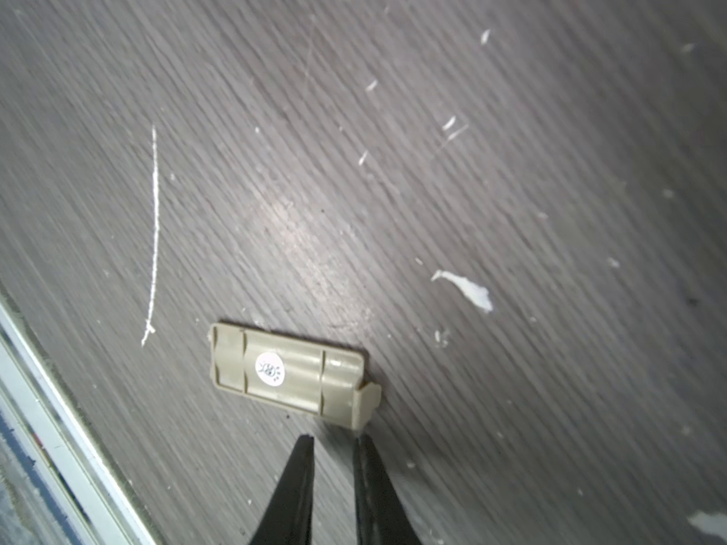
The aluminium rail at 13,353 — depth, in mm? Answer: 145
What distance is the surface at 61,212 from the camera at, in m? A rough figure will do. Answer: 0.12
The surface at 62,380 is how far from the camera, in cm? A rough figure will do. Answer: 14
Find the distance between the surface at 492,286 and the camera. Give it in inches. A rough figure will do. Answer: 3
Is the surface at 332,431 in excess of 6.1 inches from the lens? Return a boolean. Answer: False
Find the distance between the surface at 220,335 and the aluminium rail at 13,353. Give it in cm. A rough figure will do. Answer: 14
